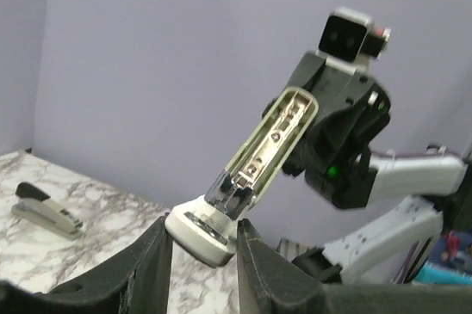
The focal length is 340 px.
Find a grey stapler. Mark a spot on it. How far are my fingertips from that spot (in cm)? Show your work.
Where the fingertips would meet: at (204, 227), depth ≈ 14.9 cm
Grey stapler: at (35, 206), depth ≈ 63.9 cm
Forward = object depth - fingertip depth = 63.9 - 14.9 = 49.0 cm
Right of the fingertips ≈ -34.2 cm
Down from the fingertips ≈ 2.3 cm
Distance = √(forward² + right² + down²) = √(49.0² + (-34.2)² + 2.3²) = 59.8 cm
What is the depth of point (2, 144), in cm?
85.5
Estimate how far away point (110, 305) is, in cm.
6.0
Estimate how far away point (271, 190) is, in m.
0.85
